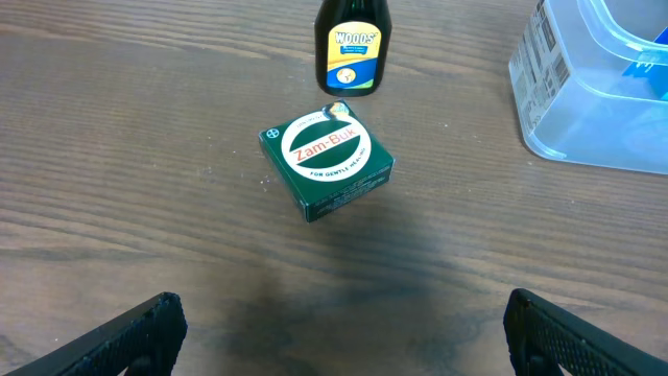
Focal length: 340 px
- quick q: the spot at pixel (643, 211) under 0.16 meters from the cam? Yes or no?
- No
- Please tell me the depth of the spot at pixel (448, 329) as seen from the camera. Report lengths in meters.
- I'd say 0.184 meters.
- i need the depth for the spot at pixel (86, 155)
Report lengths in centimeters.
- Estimated at 23.6 centimeters.
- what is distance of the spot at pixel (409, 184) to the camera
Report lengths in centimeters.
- It's roughly 23.1 centimeters from the lens.
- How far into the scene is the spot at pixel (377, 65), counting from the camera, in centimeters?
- That's 24.9 centimeters.
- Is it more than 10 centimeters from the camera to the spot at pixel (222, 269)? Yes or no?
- Yes
